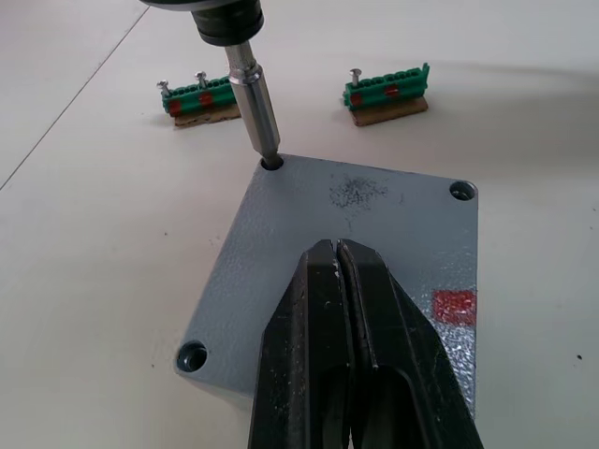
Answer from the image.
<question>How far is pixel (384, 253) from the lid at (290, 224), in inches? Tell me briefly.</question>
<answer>About 1.1 inches.</answer>
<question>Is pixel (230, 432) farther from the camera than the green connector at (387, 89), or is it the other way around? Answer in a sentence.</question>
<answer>The green connector at (387, 89), it's more distant.</answer>
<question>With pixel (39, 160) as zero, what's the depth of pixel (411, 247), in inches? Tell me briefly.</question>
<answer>Looks like -4.8 inches.</answer>
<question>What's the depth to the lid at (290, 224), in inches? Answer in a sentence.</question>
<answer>That's 4.3 inches.</answer>
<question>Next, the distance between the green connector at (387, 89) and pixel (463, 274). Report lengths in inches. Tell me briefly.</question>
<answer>About 5.4 inches, straight-line.</answer>
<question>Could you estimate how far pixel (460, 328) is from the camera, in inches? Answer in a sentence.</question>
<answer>It's roughly 3.7 inches from the lens.</answer>
